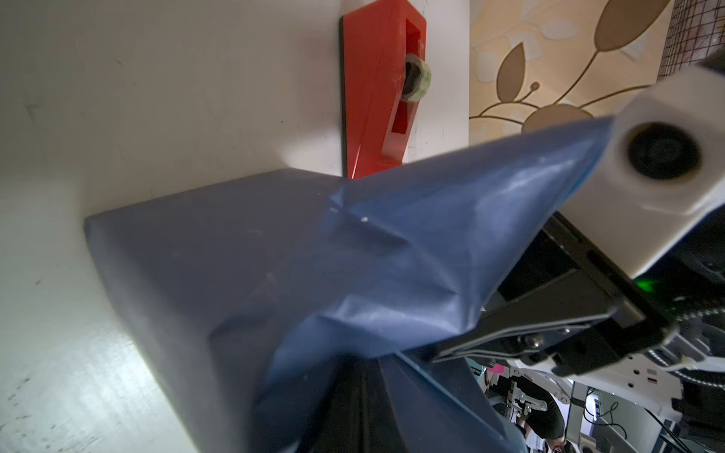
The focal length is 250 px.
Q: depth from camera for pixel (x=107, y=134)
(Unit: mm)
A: 128 millimeters
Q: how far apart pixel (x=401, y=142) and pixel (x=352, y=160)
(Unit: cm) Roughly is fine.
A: 5 centimeters
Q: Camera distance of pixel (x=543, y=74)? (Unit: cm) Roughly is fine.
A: 55 centimeters
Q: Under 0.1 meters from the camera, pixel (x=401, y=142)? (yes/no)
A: no
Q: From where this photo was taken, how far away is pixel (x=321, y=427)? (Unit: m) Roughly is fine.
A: 0.06 meters
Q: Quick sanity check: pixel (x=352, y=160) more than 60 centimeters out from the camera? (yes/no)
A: no
